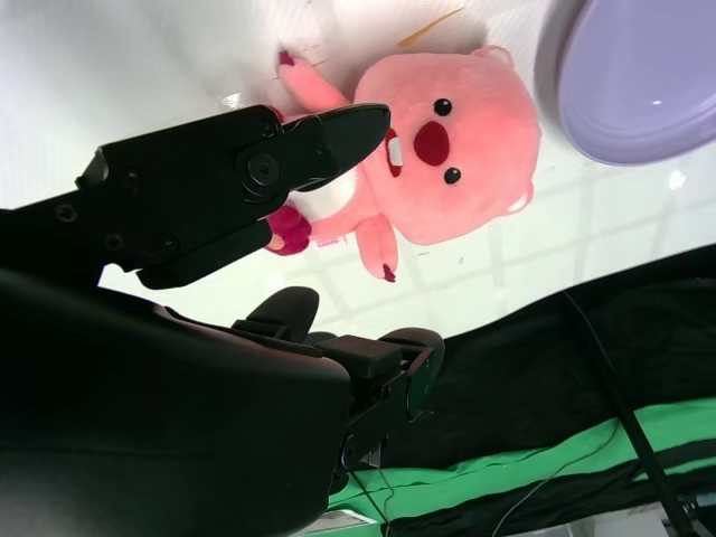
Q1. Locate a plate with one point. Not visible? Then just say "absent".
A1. <638, 79>

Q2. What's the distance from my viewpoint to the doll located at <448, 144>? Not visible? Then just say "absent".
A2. 24.4cm

